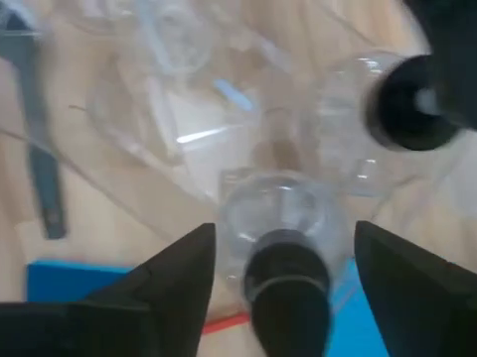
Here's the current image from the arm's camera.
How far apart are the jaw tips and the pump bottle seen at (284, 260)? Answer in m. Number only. 0.015
